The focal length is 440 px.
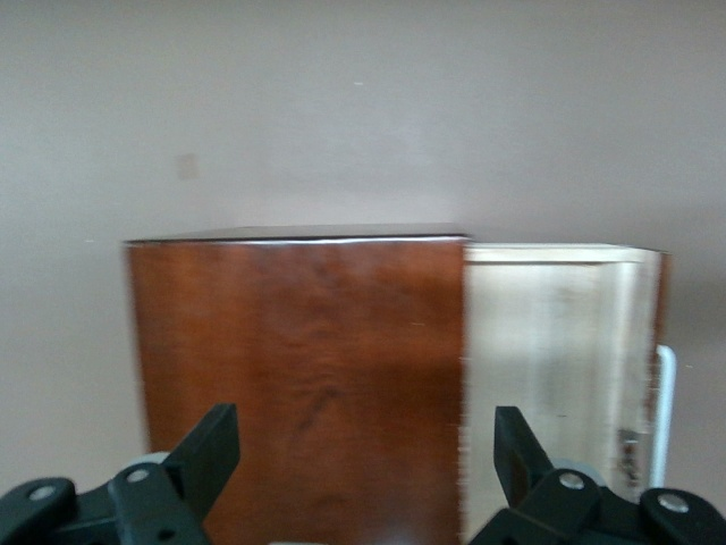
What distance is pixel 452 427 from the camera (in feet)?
1.07

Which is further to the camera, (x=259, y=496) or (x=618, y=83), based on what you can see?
(x=618, y=83)

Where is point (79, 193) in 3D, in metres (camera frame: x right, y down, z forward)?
(-0.365, -0.107, 0.555)

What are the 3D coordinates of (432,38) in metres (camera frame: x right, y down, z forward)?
(0.072, -0.260, 0.475)

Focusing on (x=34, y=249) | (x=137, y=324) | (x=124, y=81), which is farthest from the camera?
(x=34, y=249)

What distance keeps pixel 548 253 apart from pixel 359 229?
0.20 m

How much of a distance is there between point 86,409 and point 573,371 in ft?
2.05

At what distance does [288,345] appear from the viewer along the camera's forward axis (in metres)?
0.33

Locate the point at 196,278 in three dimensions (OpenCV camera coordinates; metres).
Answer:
(-0.128, 0.001, 0.330)

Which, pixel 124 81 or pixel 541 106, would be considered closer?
pixel 541 106

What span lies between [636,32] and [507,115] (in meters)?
0.15

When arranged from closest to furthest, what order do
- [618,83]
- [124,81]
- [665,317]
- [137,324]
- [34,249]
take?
[137,324] → [618,83] → [665,317] → [124,81] → [34,249]

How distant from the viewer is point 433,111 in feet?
1.60

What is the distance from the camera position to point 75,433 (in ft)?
2.02

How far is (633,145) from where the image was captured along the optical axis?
1.534 ft

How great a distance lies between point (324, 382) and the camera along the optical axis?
33.1cm

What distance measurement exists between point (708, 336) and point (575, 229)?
7.54 inches

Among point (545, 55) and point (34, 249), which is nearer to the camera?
point (545, 55)

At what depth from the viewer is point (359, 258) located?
31.3cm

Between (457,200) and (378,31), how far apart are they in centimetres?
20.5

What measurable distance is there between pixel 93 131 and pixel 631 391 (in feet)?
2.16

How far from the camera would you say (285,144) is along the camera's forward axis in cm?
51.4

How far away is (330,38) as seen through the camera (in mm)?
488
